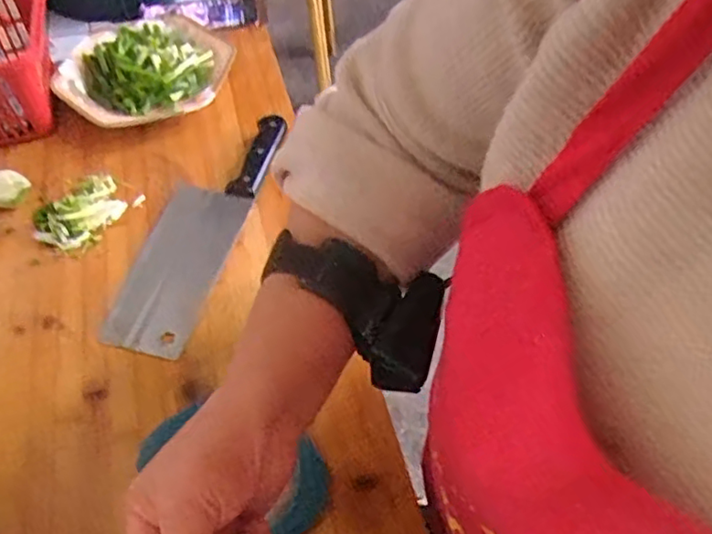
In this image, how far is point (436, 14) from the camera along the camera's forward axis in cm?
31.2

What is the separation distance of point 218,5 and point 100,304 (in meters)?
0.535

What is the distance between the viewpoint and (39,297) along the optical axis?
554mm

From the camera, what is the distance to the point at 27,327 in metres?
0.535

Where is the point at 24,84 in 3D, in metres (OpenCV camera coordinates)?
(-0.348, -0.191, 0.635)

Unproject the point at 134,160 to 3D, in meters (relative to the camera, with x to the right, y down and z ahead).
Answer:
(-0.239, -0.115, 0.662)

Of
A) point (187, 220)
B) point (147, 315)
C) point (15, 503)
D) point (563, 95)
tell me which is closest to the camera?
point (563, 95)

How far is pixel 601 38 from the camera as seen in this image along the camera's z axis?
22.0 cm

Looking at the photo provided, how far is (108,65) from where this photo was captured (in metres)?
0.719

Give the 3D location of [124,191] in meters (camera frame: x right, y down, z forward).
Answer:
(-0.241, -0.079, 0.639)

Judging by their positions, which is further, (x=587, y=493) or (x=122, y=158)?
(x=122, y=158)

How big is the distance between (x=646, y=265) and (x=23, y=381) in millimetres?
486

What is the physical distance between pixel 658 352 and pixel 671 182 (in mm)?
55

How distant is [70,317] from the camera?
539 mm

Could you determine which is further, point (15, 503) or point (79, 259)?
point (79, 259)

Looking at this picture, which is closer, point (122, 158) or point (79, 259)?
point (79, 259)

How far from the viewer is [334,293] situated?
34.8cm

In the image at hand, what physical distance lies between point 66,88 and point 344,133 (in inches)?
19.58

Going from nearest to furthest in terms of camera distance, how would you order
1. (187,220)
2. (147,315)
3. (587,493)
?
(587,493) → (147,315) → (187,220)

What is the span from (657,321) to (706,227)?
0.112 ft

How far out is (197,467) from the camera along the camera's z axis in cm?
28.2

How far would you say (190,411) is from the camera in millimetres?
478

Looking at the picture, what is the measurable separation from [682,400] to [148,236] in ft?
1.646
